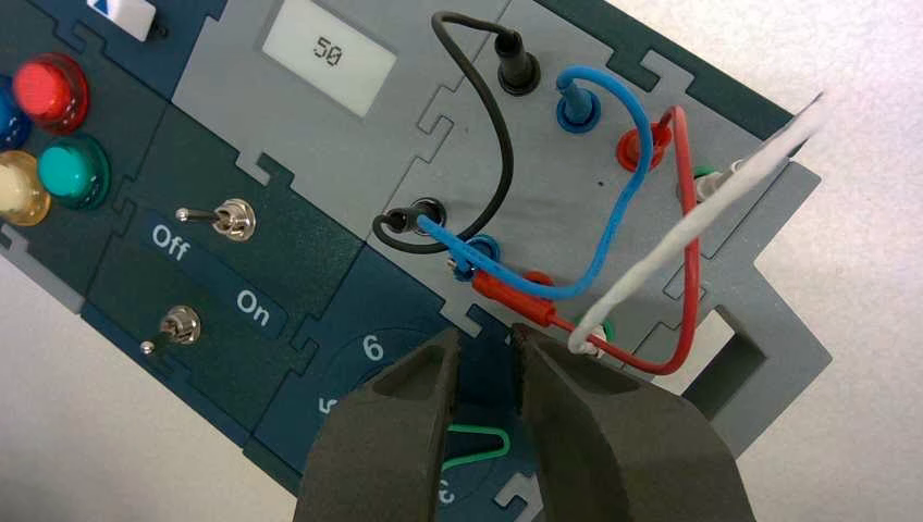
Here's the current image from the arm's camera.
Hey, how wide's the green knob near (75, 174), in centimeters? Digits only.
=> 2.9
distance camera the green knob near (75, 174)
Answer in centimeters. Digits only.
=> 19.8
